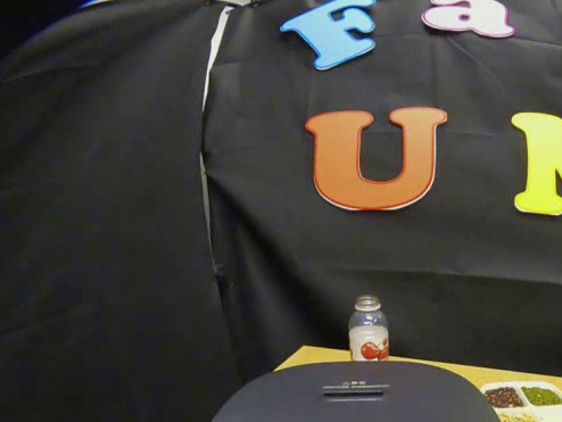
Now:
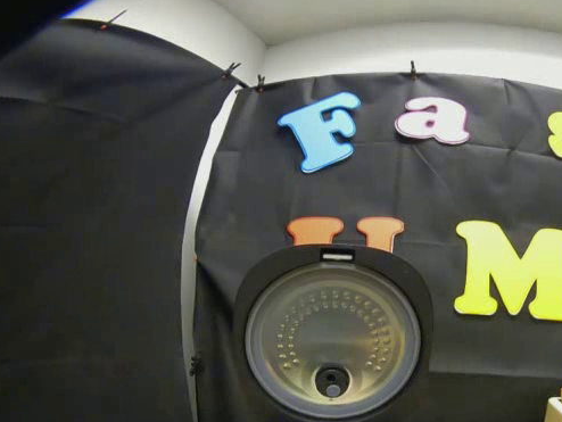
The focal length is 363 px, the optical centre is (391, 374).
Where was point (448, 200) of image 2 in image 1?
[499, 90]
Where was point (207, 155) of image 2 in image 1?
[203, 76]
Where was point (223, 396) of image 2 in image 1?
[253, 310]
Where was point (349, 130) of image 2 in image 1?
[367, 26]
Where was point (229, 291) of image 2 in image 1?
[245, 200]
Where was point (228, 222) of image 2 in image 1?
[235, 129]
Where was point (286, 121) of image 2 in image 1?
[289, 26]
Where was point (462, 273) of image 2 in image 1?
[522, 167]
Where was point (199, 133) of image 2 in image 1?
[191, 59]
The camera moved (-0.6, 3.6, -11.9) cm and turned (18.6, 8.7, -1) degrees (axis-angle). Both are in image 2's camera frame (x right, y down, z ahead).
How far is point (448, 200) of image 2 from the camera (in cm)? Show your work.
In image 1: (499, 90)
Lens distortion: too large to triangulate
Depth ~ 82.7 cm
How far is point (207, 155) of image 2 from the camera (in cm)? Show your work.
In image 1: (203, 76)
Lens distortion: too large to triangulate
Depth ~ 77.3 cm
